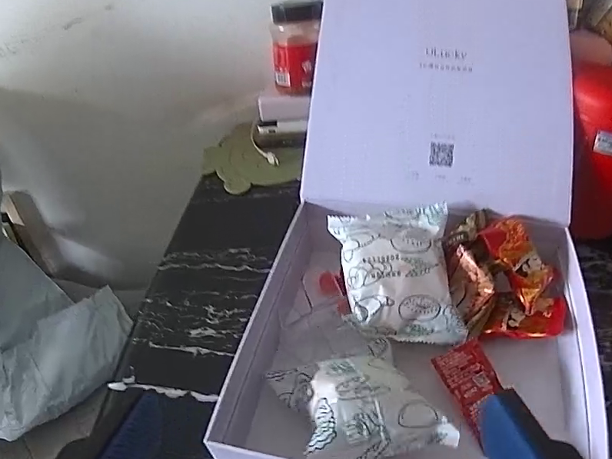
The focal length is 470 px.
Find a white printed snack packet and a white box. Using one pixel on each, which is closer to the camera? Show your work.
White printed snack packet: pixel (368, 414), depth ≈ 24.4 cm
White box: pixel (445, 28), depth ≈ 36.4 cm
Comparison: 24.4 < 36.4
Answer: white printed snack packet
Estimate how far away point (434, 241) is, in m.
0.330
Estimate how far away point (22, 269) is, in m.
0.721
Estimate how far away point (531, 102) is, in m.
0.349
